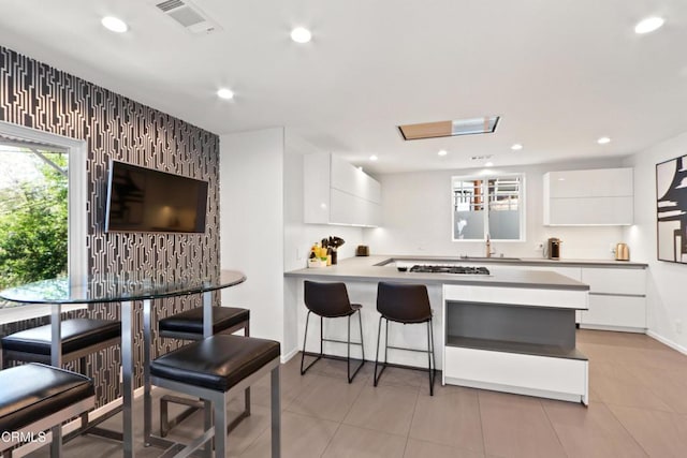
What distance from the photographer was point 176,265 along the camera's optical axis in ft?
10.3

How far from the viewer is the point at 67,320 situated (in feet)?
7.28

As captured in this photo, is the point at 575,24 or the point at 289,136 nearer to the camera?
the point at 575,24

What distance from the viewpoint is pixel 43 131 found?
2.14m

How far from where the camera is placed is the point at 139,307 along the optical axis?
2.76 meters

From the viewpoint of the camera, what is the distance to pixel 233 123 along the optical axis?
11.0ft

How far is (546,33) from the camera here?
1815 mm

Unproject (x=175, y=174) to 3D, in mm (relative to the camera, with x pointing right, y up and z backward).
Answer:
(-1528, 498, -3064)

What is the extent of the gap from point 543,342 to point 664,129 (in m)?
2.64

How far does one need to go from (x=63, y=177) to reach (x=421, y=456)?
2.99 m

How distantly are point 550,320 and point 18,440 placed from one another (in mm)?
3391

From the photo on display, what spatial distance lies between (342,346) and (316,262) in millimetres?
992

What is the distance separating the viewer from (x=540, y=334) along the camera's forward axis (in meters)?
2.95

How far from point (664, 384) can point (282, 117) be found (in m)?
4.17

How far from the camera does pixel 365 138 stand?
385cm

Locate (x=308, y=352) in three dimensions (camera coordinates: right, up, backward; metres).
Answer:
(-0.38, -1.35, -3.69)

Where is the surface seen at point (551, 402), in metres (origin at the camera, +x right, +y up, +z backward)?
(1.62, -1.36, -2.63)

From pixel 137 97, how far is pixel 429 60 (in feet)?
7.37

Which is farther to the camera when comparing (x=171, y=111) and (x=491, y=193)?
(x=491, y=193)

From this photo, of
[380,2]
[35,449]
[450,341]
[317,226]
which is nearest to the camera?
[380,2]

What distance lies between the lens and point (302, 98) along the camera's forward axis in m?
2.72

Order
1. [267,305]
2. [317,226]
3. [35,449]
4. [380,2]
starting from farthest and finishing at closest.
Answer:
[317,226]
[267,305]
[35,449]
[380,2]

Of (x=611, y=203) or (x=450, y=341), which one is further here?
(x=611, y=203)
